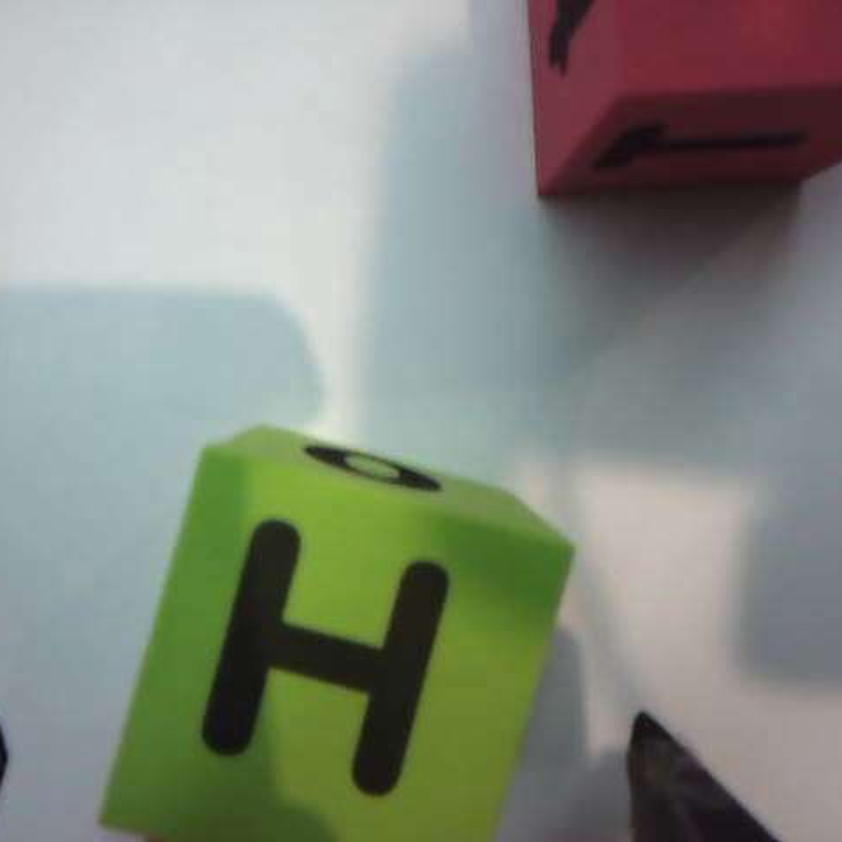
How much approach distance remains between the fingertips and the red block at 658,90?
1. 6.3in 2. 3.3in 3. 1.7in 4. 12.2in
3

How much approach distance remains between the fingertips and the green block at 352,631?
0.5in

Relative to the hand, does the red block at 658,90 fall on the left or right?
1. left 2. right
2

